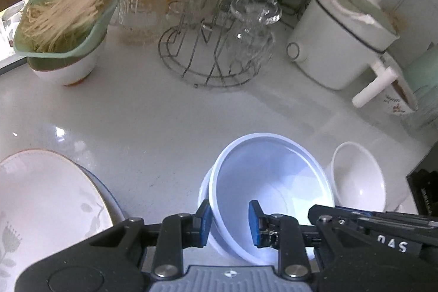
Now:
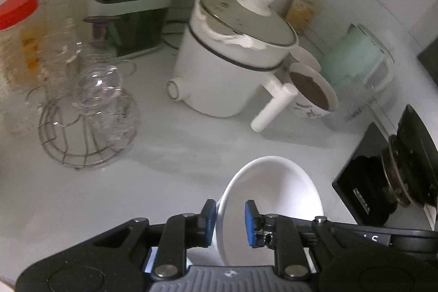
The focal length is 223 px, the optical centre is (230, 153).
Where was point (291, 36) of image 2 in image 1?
[394, 30]
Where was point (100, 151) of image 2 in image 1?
[223, 77]
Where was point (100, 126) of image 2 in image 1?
[243, 46]
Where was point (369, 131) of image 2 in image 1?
[434, 147]
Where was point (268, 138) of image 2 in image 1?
[362, 117]
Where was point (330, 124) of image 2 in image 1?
[407, 127]
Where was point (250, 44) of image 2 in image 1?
[372, 22]
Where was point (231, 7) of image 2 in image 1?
out of view
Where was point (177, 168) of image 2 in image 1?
[291, 114]
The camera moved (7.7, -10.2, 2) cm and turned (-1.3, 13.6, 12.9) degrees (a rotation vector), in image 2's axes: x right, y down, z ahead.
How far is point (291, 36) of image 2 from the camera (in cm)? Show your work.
Same point in image 1: (394, 30)
Lens distortion: too large to triangulate
Depth by eye ≈ 30.6 cm
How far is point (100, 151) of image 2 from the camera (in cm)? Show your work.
Same point in image 1: (223, 77)
Lens distortion: too large to triangulate
Depth by eye ≈ 28.1 cm
